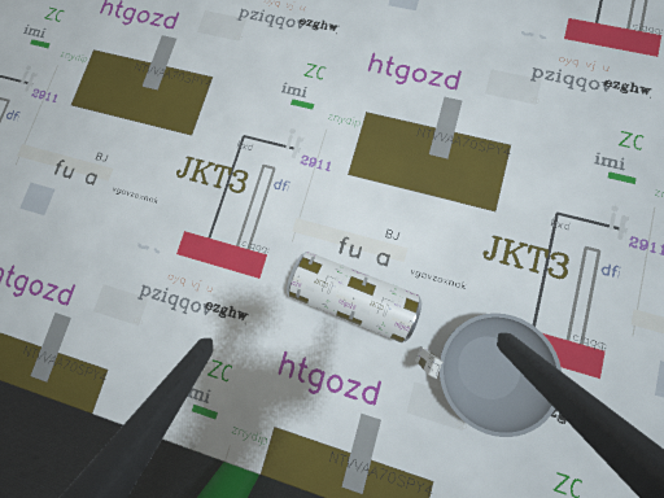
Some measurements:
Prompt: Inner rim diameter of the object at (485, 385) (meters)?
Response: Roughly 0.109 metres

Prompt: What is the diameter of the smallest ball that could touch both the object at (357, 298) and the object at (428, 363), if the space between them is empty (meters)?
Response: Roughly 0.022 metres

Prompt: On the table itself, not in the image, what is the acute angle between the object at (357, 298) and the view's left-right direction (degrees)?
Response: Roughly 22°

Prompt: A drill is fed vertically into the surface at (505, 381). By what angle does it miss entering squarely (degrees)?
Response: Roughly 0°

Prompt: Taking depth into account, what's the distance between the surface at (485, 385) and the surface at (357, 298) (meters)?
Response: Roughly 0.169 metres

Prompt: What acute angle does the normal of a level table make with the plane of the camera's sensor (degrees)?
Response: Roughly 81°

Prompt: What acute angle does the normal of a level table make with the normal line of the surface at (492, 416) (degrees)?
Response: Roughly 45°

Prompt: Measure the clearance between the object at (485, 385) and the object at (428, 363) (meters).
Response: Roughly 0.006 metres

